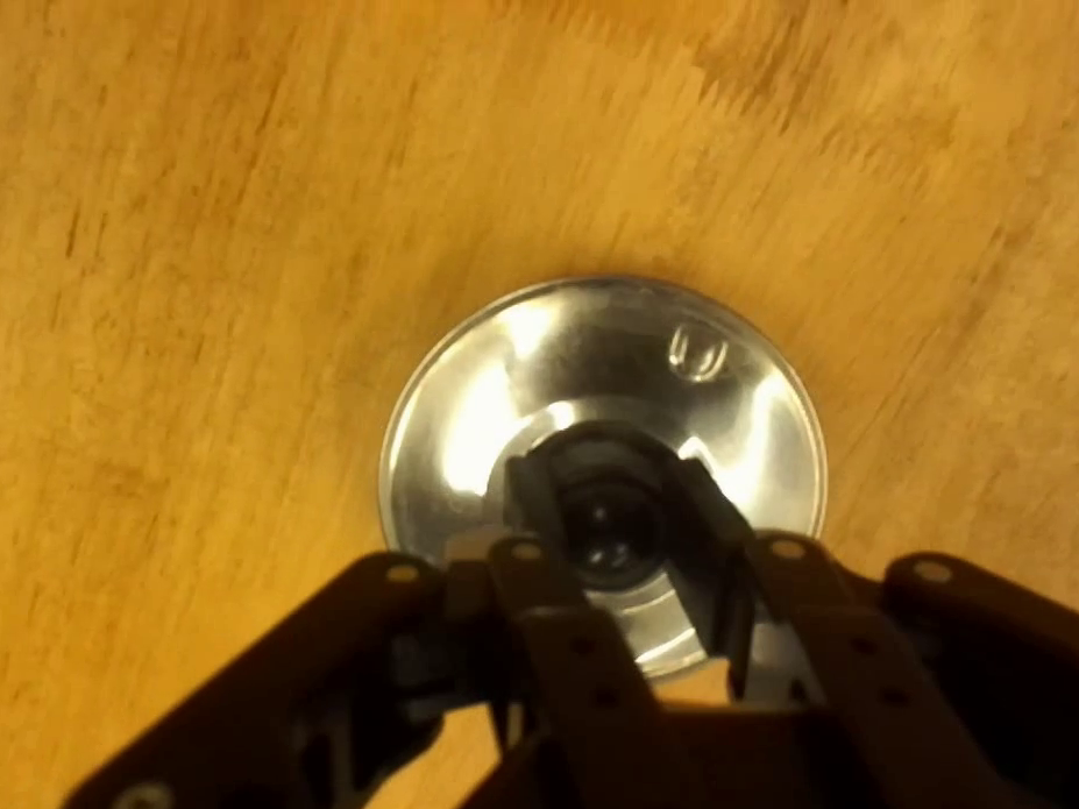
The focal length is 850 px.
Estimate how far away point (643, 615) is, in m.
0.191
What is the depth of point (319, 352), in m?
0.200
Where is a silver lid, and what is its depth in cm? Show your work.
Location: (593, 347)
Opposite edges: (388, 430), (808, 397)
Size in the image = sqrt((808 - 388)^2 + (430 - 397)^2) = 421 px
True size ≈ 9.2 cm
Depth = focal length * true size / size in the image = 850 * 9.2 / 421 = 18.6 cm
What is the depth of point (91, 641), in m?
0.224
